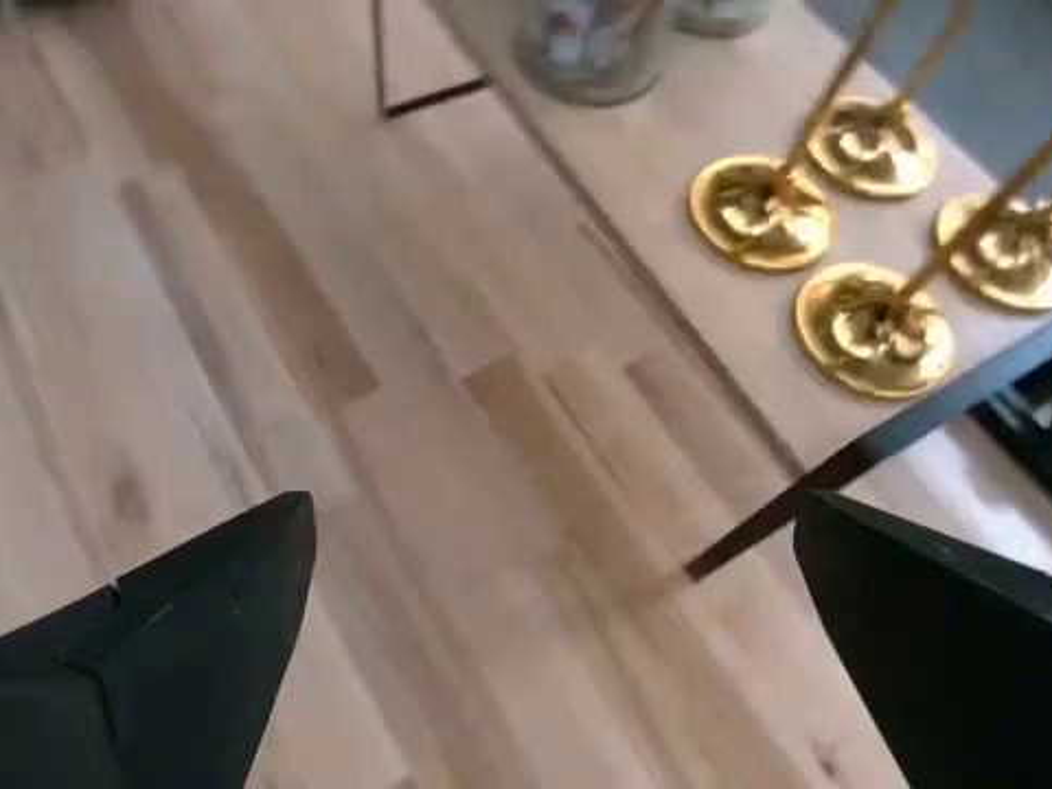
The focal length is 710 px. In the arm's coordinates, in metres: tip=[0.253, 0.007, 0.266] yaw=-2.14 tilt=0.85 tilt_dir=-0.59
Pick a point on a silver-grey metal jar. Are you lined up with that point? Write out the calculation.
Silver-grey metal jar: at (588, 44)
Spot straight below the gripper: (509, 696)
Offset right in the picture ≈ 0.031 m
Offset up in the picture ≈ 0.263 m
Picture right, in the arm's axes = (cos(yaw), sin(yaw)) = (cos(-2.14), sin(-2.14)) = (-0.539, -0.842)
Picture up, in the arm's axes = (-sin(yaw), cos(yaw)) = (0.842, -0.539)
Move = offset right × picture right + offset up × picture up = 0.031 × (-0.539, -0.842) + 0.263 × (0.842, -0.539) = (0.205, -0.168) m
Target = tip + move = (0.253, 0.007) + (0.205, -0.168) = (0.458, -0.161) m
Distance to move = √(0.205² + (-0.168)²) = 0.265 m
Lined up (within 0.02 m)? 0.265 ≥ 0.02, so no
